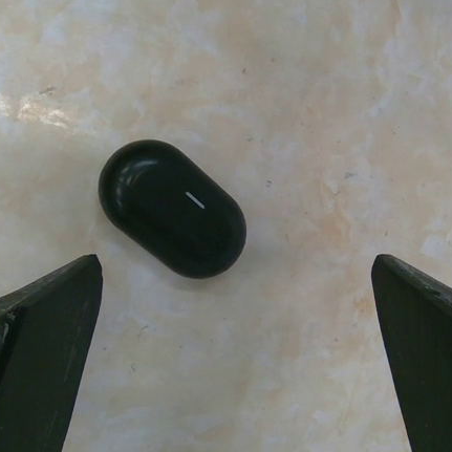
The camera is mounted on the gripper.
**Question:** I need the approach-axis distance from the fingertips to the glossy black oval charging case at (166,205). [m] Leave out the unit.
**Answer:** 0.032

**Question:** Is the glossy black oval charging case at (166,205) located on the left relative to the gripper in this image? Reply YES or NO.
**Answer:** YES.

